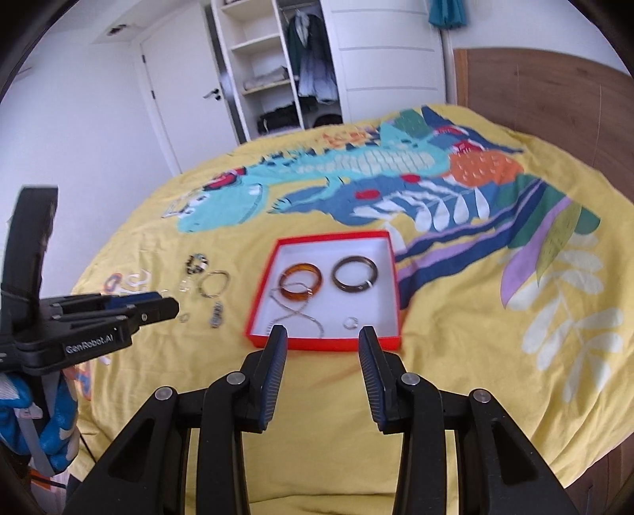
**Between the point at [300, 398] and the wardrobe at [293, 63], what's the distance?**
My estimate is 178.0 cm.

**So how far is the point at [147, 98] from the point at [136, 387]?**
approx 268.8 cm

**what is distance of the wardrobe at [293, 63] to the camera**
It's about 117.9 cm away.

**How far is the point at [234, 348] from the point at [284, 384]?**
About 10.2 cm.

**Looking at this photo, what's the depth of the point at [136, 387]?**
That's 29.3 cm.

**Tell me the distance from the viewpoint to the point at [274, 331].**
Somewhere near 11.1 cm.

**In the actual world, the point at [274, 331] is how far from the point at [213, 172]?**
Approximately 114.6 cm.

